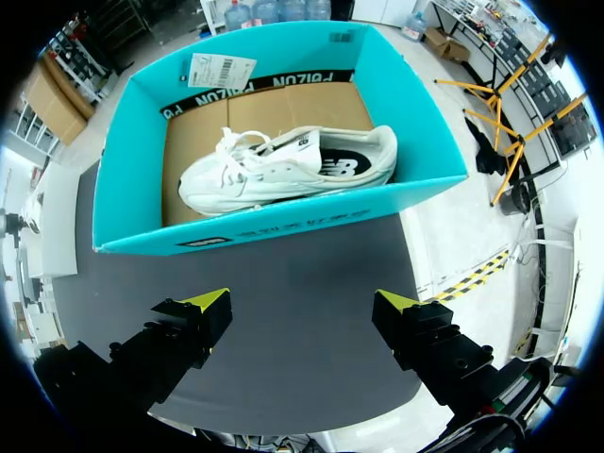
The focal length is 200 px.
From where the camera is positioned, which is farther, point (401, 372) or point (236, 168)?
point (401, 372)

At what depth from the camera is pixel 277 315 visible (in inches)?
10.55

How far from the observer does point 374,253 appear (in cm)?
28.4

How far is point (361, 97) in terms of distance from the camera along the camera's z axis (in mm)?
314

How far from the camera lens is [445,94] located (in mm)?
1271

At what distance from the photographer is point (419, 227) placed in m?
1.074

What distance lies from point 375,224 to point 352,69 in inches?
11.61

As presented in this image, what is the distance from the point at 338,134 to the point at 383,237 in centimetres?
16.7

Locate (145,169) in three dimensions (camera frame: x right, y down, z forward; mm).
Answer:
(-252, -84, 241)

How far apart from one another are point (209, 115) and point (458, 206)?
1.505 m

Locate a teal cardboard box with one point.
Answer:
(283, 230)

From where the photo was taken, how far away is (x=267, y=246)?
284mm

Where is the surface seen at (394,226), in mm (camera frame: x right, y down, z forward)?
(143, 8, 290)

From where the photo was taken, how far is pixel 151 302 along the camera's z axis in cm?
26.4

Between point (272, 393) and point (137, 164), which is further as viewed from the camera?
point (272, 393)

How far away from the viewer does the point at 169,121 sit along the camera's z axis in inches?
12.13

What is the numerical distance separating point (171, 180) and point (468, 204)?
1676mm

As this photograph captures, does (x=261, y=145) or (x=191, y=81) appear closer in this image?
(x=261, y=145)
